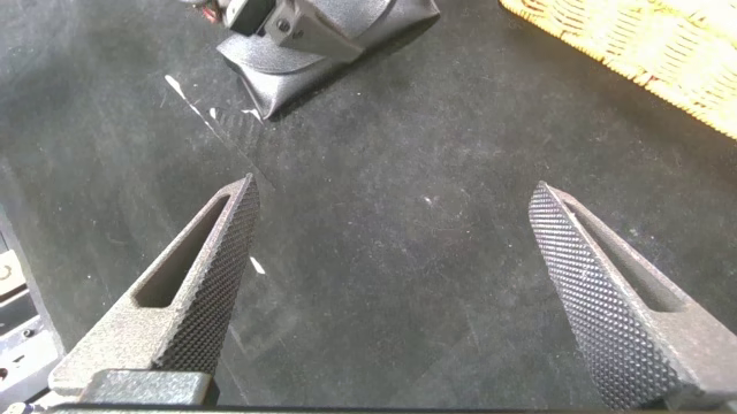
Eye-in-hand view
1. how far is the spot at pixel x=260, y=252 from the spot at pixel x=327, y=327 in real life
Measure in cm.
7.8 cm
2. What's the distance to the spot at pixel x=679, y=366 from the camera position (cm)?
6.3 cm
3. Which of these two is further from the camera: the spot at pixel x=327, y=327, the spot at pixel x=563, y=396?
the spot at pixel x=327, y=327
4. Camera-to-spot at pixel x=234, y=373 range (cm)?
26.8 cm
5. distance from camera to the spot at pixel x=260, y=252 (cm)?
28.6 cm
